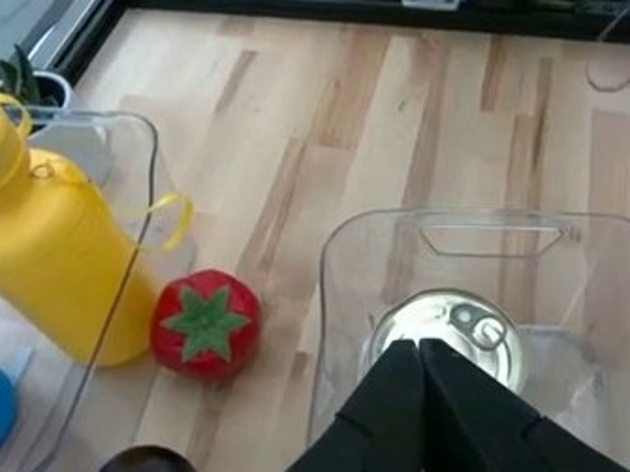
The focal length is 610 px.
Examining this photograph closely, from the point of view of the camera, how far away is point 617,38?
504mm

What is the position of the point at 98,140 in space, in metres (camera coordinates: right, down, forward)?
(-0.165, -0.073, 0.485)

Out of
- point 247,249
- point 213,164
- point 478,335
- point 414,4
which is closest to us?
point 478,335

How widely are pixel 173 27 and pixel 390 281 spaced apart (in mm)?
355

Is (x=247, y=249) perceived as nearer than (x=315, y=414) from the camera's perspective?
No

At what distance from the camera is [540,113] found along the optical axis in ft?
1.557

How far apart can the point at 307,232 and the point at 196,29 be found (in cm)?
27.1

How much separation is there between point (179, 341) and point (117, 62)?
0.340 m

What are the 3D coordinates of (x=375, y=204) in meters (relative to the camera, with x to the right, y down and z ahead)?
(0.045, -0.023, 0.448)

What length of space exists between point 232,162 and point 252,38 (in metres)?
0.152

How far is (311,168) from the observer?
478mm

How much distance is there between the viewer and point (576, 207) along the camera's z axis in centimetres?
42.0

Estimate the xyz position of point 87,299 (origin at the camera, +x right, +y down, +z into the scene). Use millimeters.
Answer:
(-120, 34, 334)

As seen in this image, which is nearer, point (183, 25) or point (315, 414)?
point (315, 414)

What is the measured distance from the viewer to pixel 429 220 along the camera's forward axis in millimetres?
432

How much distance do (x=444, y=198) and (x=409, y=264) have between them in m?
0.062

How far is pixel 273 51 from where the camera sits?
1.846 ft

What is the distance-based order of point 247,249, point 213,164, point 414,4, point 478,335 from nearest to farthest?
point 478,335 < point 247,249 < point 213,164 < point 414,4

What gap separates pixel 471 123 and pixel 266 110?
0.170 meters

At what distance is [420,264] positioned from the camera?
16.28 inches

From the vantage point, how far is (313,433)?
0.358 meters

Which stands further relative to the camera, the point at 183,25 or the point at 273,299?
the point at 183,25

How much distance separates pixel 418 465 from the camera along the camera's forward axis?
0.205 feet
